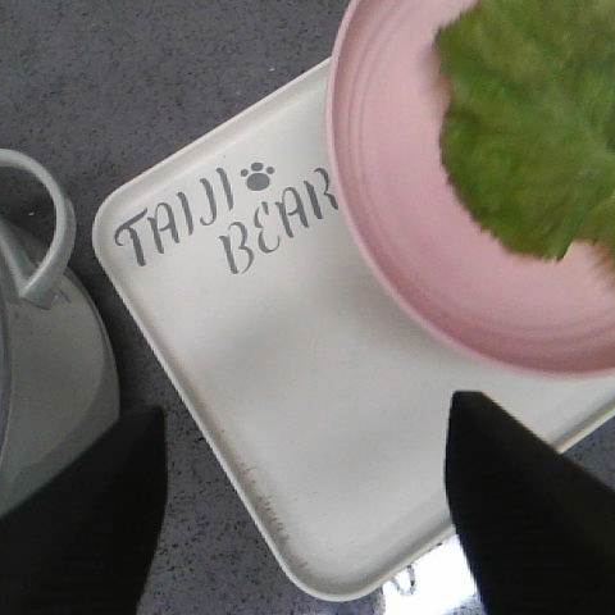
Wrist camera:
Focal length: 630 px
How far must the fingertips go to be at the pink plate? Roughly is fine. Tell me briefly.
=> 19 cm, roughly.
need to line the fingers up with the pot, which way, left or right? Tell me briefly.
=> Left, as far as I can tell.
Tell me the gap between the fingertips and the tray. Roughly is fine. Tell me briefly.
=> Roughly 24 cm.
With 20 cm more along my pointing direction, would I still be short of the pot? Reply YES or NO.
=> NO
